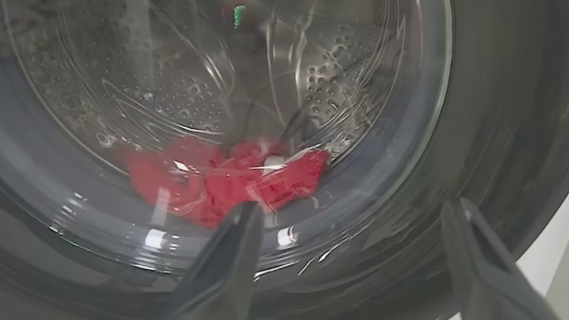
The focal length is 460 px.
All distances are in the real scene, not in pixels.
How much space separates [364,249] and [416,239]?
0.039 meters

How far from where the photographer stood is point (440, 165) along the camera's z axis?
0.293m

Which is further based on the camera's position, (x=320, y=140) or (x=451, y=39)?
(x=320, y=140)

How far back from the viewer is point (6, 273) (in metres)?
0.314

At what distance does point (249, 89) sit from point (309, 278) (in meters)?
0.150

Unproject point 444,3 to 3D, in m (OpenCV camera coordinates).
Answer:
(0.093, -0.092, 0.252)

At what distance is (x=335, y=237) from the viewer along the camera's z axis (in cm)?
34.3

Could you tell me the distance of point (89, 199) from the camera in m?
0.349

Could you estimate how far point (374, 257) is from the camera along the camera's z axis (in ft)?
1.060

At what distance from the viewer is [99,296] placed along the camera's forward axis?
1.091 feet

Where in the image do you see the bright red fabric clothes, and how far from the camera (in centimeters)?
(222, 178), 38.2 centimeters

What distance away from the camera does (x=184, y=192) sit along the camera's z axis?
15.00 inches

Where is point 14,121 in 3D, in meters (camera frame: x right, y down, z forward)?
(-0.175, -0.025, 0.321)

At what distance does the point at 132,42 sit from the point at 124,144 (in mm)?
81

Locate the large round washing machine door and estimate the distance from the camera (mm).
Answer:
(546, 48), 236 mm

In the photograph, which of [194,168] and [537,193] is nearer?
[537,193]

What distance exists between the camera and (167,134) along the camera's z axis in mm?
379

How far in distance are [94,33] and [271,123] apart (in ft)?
0.462
